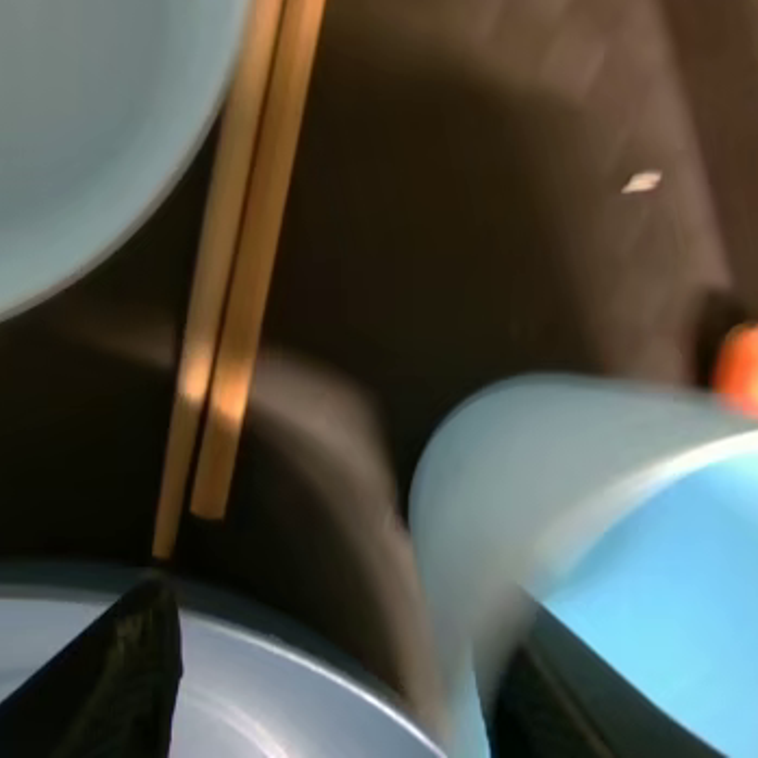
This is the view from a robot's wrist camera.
Question: whats the distance to the chopstick at (242, 116) from the gripper fingers
Round it. Say it as you would aloud.
Answer: Nine centimetres

